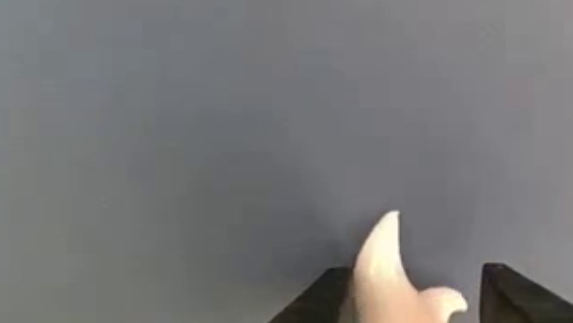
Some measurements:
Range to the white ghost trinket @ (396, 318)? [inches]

approximately 4.2 inches

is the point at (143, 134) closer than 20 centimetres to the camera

yes

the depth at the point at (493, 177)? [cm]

approximately 10.7 centimetres

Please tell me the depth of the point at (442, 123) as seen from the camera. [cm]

approximately 10.1 centimetres

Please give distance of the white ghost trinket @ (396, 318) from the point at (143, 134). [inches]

approximately 2.2 inches

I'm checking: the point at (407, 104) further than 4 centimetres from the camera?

yes

